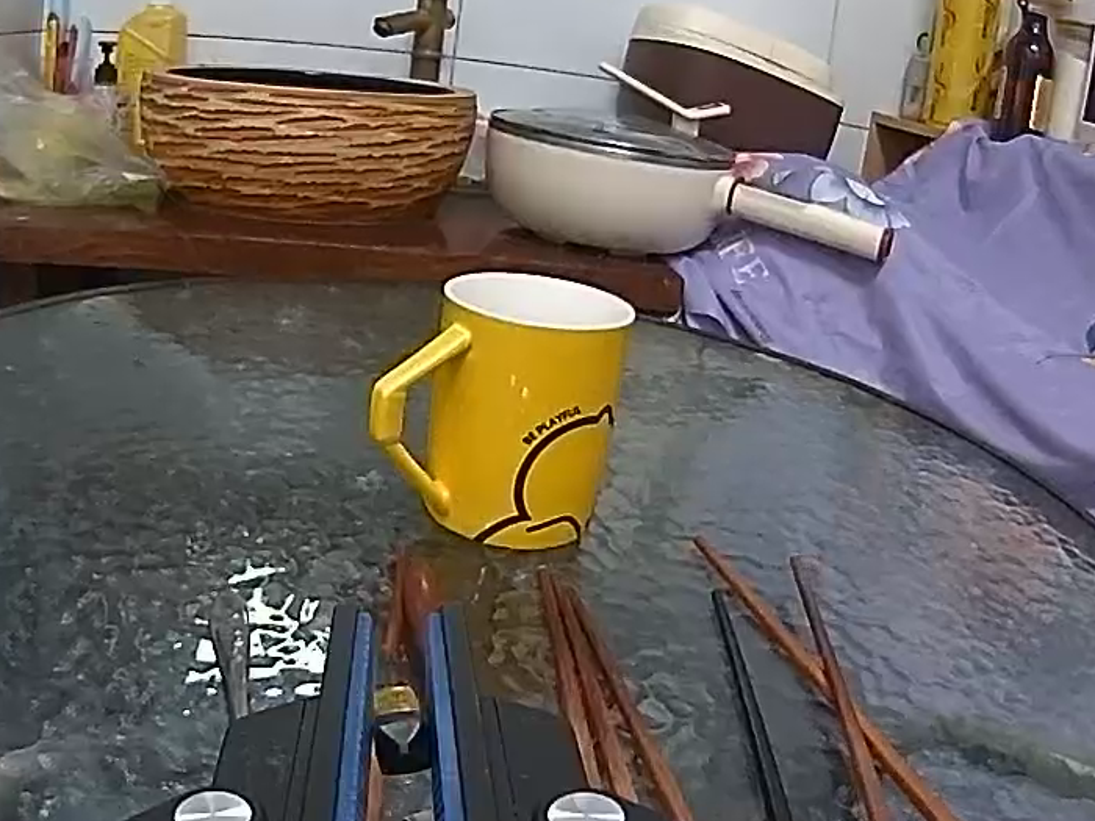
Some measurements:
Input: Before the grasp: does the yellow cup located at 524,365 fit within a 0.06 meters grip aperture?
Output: nope
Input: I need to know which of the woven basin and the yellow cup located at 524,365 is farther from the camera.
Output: the woven basin
